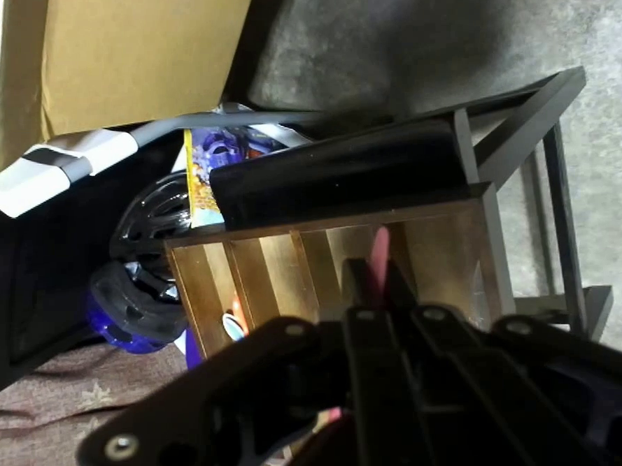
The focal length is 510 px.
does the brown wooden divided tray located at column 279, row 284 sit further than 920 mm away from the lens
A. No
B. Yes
A

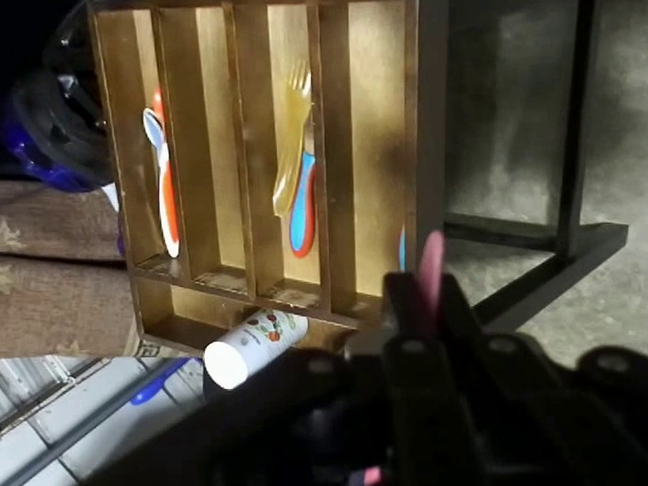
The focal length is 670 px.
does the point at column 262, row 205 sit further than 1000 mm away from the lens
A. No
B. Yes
A

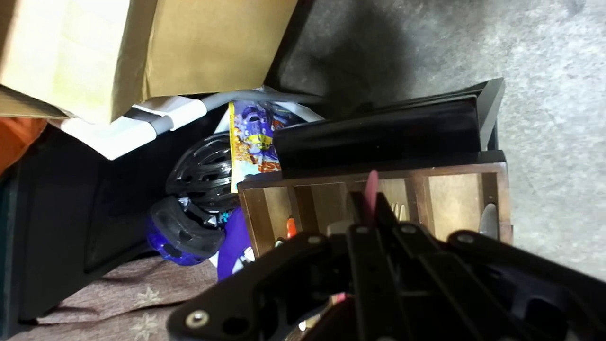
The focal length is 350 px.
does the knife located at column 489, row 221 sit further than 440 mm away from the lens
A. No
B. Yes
A

